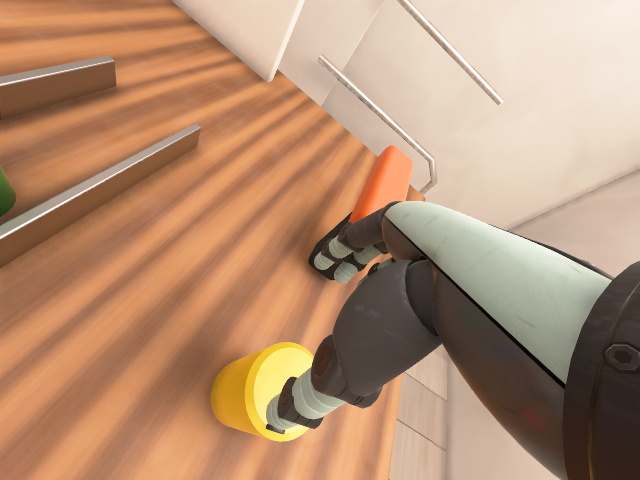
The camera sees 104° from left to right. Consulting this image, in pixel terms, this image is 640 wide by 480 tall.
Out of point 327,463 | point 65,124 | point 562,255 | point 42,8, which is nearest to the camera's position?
point 562,255

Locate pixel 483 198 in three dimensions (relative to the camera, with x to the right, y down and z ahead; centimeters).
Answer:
(110.1, -27.9, 170.1)

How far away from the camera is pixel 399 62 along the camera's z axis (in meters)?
1.372

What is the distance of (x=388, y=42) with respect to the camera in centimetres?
133.2

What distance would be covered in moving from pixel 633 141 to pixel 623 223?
0.421 metres

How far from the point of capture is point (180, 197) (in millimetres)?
303

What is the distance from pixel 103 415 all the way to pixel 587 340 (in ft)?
0.918

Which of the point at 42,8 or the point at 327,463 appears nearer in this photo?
the point at 327,463

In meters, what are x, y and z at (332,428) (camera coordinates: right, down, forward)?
(0.013, 0.202, 0.270)

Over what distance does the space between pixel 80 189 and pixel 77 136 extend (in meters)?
0.102

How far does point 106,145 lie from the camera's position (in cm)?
28.7

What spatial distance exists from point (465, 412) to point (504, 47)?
1787 millimetres

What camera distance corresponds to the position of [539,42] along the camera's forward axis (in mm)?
1144

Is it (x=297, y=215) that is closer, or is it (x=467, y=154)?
(x=297, y=215)

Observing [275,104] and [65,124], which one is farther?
[275,104]

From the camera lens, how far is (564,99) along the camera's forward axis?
48.82 inches

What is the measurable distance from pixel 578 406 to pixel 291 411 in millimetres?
98

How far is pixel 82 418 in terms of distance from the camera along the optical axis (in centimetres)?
18.4

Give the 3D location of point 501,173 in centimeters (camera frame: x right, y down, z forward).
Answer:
(112.1, -41.1, 156.0)

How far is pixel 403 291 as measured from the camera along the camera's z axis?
73mm

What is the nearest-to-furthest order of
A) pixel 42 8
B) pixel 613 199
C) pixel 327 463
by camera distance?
pixel 327 463 < pixel 42 8 < pixel 613 199

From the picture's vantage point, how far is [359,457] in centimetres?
27.1

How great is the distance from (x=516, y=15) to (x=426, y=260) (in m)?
1.662
